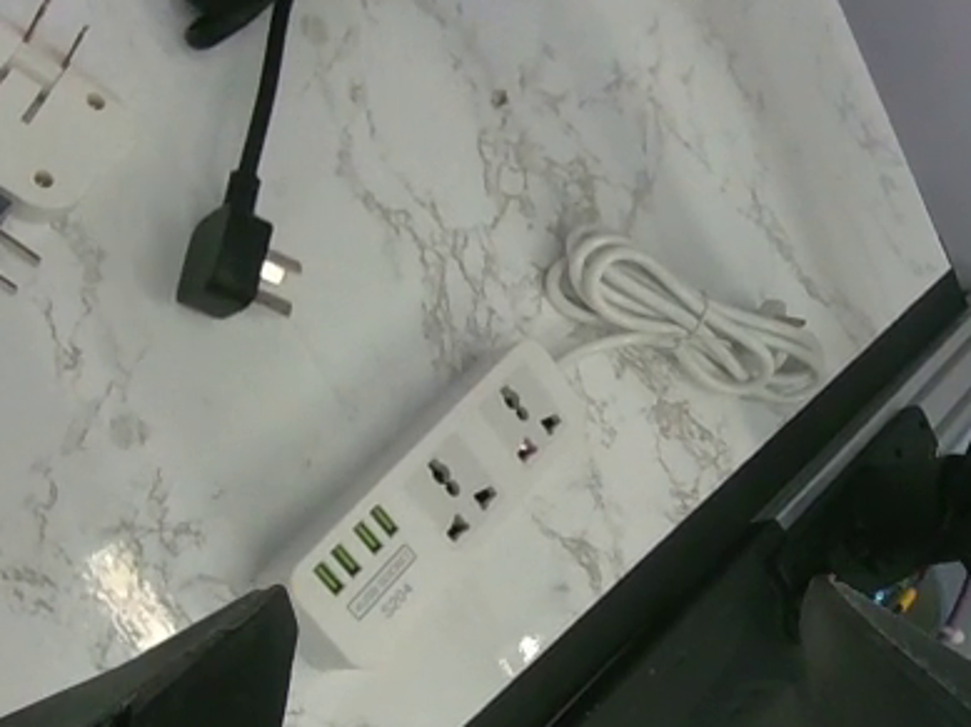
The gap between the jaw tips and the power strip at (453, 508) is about 23.8 cm.
